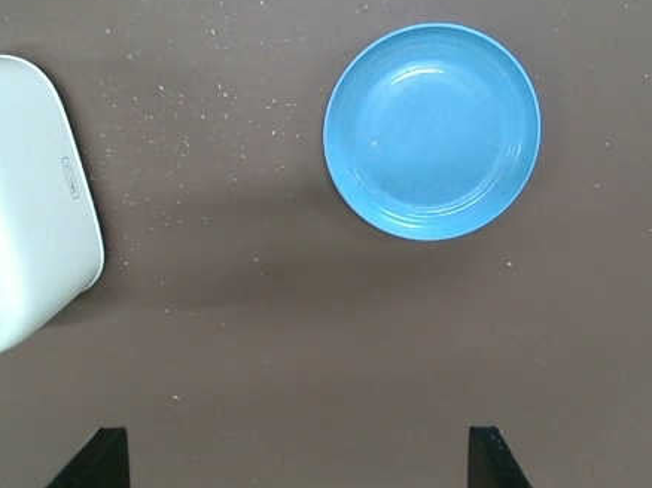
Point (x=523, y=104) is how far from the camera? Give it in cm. approximately 51.7 centimetres
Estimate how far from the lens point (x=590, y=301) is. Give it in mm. approximately 596 millimetres
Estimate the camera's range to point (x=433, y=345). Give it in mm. approximately 611 millimetres
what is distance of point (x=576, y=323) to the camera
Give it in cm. approximately 60.3 centimetres
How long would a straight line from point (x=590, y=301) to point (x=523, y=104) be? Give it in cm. approximately 22.4 centimetres
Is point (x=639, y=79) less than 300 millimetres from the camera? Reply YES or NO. NO
